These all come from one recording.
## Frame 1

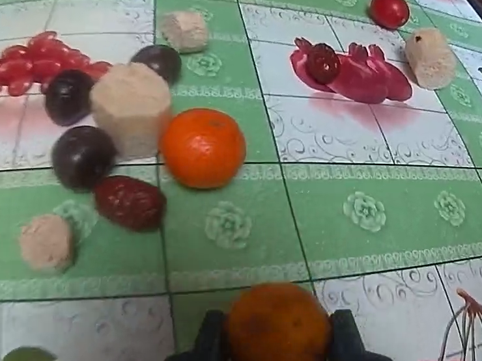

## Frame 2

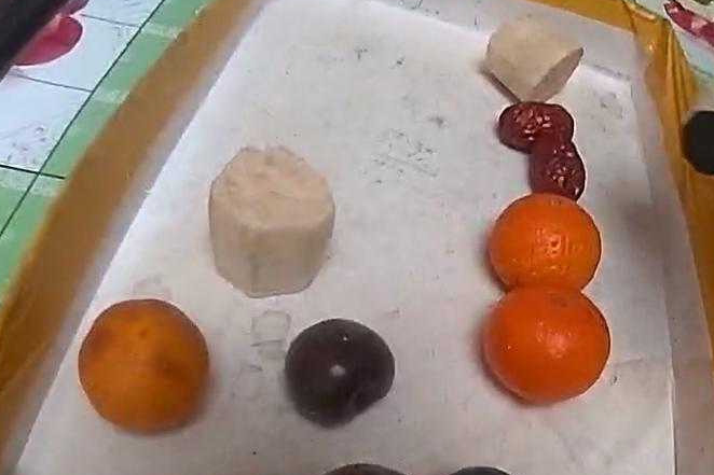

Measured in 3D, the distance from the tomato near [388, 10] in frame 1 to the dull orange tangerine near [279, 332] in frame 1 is 27 centimetres.
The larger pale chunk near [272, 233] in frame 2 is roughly 3 centimetres across.
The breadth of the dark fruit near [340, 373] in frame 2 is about 3 centimetres.
